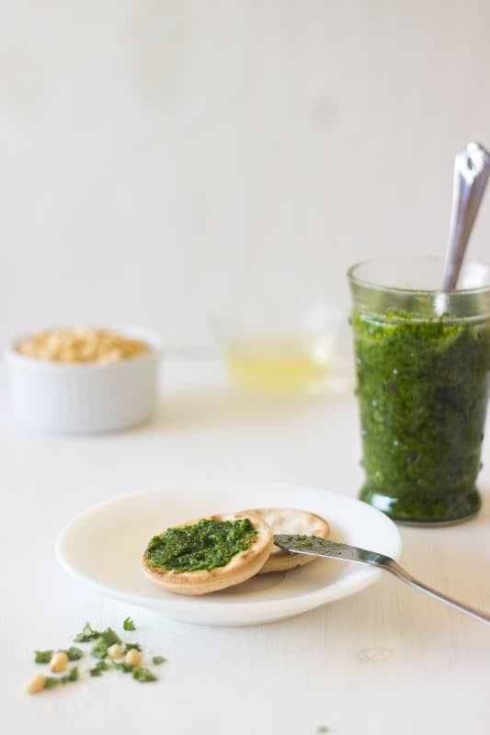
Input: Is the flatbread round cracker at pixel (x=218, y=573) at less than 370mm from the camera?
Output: no
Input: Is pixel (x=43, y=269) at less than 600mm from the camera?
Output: no
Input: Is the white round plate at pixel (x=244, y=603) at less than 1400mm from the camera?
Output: yes
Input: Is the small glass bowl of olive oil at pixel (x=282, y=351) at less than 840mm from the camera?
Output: no
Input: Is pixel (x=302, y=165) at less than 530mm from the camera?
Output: no
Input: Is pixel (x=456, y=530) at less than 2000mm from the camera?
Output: yes
